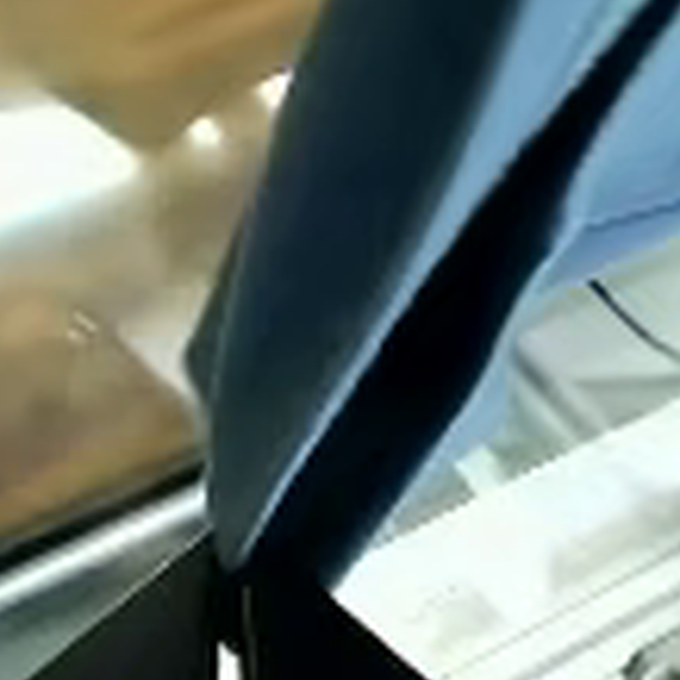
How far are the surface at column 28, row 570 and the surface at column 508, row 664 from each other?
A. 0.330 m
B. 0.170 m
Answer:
B. 0.170 m
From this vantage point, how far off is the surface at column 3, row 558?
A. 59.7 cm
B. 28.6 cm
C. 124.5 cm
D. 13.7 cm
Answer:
B. 28.6 cm
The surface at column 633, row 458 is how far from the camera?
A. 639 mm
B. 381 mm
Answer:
B. 381 mm
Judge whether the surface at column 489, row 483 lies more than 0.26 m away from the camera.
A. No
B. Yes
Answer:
B. Yes
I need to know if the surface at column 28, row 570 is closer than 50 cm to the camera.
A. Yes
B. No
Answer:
A. Yes
